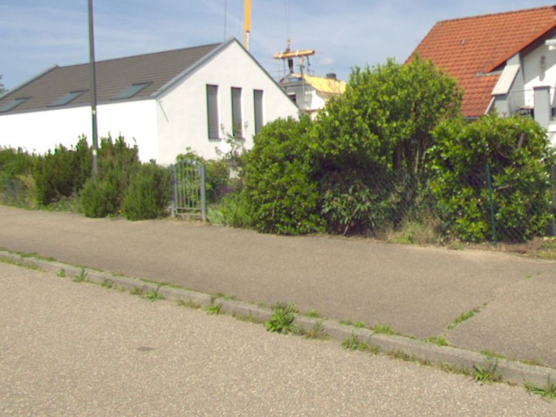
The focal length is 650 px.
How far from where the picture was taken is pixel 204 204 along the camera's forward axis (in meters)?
14.1

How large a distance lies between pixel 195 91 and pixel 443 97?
60.4 ft

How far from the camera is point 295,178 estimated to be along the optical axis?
10313 millimetres

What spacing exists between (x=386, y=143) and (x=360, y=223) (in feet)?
4.45

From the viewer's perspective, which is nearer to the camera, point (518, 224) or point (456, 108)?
point (518, 224)

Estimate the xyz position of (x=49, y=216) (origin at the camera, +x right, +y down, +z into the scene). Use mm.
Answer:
(-5349, 146, 16139)

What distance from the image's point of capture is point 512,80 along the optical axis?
16491 mm

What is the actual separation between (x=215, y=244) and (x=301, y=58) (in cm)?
3775

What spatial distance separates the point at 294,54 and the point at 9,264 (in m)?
38.8

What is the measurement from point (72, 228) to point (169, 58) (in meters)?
18.2

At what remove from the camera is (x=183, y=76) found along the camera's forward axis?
86.7ft

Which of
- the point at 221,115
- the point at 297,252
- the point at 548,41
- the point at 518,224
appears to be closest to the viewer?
the point at 518,224

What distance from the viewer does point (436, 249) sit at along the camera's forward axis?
8.45 m

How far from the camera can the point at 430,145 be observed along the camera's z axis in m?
10.2

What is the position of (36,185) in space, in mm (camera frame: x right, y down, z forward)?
(-6543, -659, 18630)

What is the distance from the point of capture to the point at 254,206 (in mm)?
10941

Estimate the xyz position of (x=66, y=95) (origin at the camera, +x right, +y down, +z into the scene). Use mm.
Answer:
(-9580, -5085, 30691)

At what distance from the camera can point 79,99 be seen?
2923 centimetres

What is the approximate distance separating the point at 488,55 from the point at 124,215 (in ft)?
38.4

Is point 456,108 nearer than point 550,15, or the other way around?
point 456,108

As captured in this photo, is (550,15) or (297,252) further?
(550,15)

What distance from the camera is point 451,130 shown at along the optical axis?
28.5ft

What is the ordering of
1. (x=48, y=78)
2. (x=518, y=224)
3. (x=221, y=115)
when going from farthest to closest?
(x=48, y=78), (x=221, y=115), (x=518, y=224)
